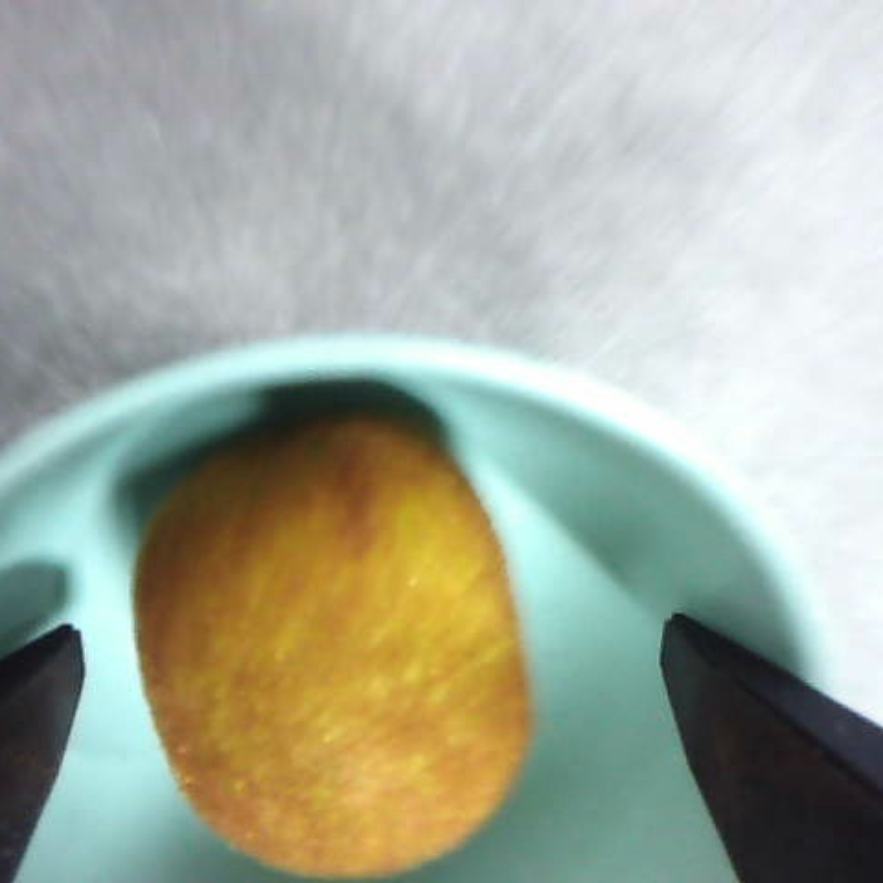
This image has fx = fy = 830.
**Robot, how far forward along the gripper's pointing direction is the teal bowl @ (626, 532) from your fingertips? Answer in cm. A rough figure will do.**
3 cm

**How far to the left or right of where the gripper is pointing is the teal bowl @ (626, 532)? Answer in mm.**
45 mm right

